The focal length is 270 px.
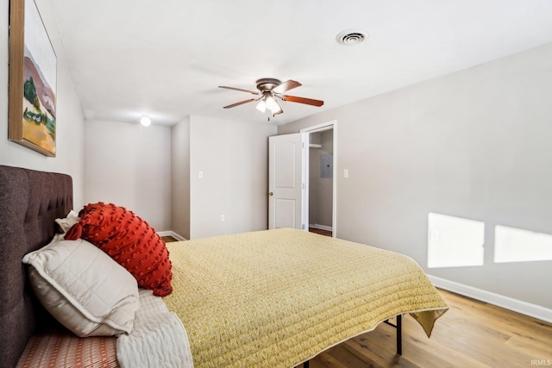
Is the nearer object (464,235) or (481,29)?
(481,29)

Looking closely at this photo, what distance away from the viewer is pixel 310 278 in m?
1.39

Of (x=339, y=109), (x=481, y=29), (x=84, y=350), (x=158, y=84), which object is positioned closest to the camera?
(x=84, y=350)

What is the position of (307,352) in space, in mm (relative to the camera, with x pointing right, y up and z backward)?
(137, -732, -1183)

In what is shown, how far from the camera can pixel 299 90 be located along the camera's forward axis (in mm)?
3301

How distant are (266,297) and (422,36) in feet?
7.20

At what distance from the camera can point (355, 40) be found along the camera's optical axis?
213cm

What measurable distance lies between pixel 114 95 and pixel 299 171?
112 inches

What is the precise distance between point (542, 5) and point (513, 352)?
2.25m

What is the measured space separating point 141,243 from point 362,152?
123 inches

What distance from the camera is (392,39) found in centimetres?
211

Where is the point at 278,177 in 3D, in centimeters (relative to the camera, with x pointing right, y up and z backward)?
(4, 11, -495)

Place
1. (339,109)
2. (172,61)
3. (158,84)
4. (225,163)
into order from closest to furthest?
(172,61) → (158,84) → (339,109) → (225,163)

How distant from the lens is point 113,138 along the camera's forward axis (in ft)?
16.1

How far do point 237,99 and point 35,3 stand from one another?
243 cm

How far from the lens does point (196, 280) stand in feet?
4.48

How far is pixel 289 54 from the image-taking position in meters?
2.36

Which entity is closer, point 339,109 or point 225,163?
point 339,109

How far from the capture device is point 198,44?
2.19m

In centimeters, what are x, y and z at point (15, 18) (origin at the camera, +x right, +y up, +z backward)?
(-97, 62, -101)

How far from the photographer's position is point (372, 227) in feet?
11.7

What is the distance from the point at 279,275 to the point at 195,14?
1738 millimetres
